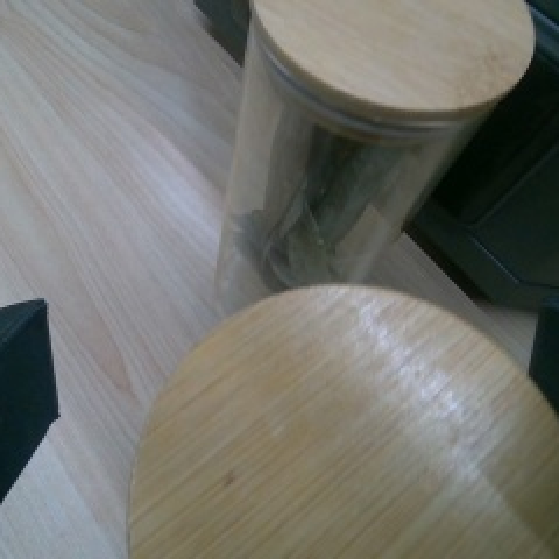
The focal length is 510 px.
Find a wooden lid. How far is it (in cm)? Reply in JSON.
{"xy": [397, 59], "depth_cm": 10.8}
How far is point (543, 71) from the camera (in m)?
0.168
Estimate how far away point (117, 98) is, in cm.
29.8
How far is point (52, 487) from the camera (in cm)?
20.5
